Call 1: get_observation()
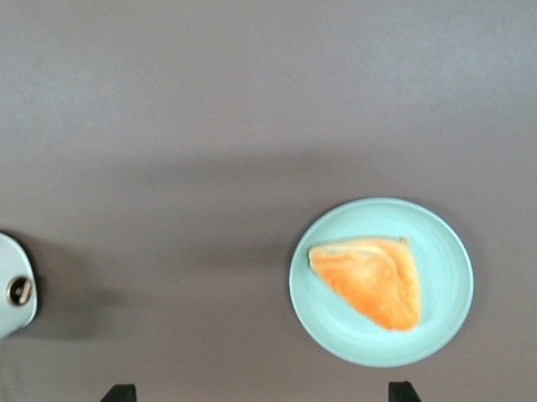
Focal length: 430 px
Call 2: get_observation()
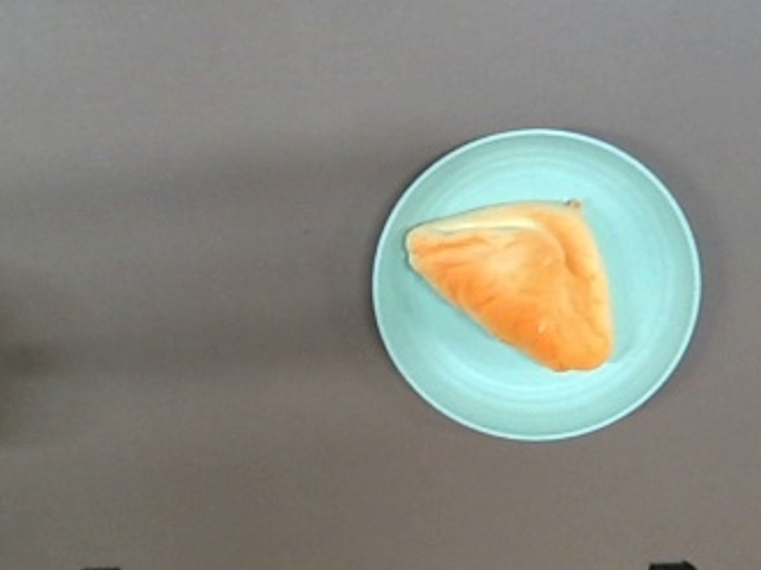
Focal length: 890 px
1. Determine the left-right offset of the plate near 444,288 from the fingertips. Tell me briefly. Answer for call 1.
Should be 17.6 centimetres right.
